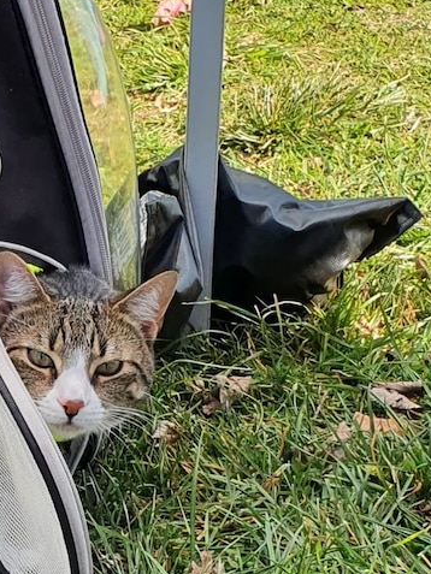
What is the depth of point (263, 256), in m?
1.442
